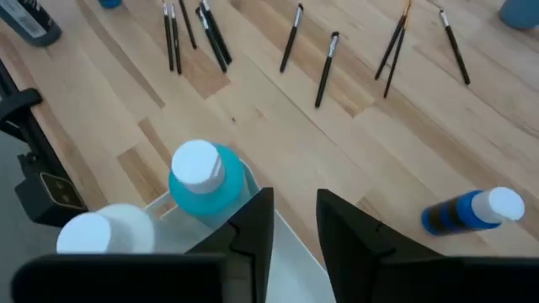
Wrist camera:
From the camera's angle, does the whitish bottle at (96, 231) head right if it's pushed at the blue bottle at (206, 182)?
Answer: yes
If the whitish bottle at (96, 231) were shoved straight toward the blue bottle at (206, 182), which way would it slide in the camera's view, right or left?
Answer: right
